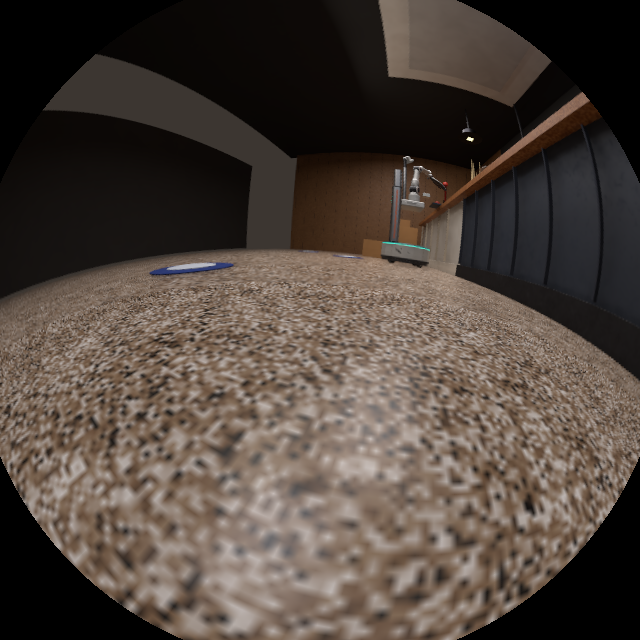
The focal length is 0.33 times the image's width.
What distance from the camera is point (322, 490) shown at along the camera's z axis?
78 mm

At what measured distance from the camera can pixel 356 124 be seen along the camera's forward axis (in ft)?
10.603

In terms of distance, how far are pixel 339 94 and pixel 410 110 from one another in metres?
1.390

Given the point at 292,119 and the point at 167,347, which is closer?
the point at 167,347

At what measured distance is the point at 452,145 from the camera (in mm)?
3058

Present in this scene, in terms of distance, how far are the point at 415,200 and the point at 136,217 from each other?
5.157 metres

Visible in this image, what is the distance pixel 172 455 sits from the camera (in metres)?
0.079

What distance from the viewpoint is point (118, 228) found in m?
2.504

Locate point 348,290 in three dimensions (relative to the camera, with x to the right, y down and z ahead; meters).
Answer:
(0.073, -0.075, 0.529)

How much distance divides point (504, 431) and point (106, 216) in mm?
5136

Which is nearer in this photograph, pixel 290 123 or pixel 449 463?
pixel 449 463

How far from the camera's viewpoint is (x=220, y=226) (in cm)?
549.7

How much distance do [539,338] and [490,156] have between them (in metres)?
6.016

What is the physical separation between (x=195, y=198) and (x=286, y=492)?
6277 millimetres

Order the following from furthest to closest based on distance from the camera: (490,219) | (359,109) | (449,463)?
(359,109)
(490,219)
(449,463)

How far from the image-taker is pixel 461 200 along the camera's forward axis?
172.6 cm

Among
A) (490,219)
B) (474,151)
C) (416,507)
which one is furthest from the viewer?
(474,151)

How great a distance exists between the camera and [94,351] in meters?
0.146

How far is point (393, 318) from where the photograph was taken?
337 millimetres

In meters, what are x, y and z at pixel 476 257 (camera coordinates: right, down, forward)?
(1.410, -0.563, 1.464)

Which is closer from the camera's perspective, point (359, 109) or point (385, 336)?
point (385, 336)

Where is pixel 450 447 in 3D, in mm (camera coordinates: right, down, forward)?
(83, 81, 98)

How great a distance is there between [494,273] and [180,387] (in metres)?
1.691
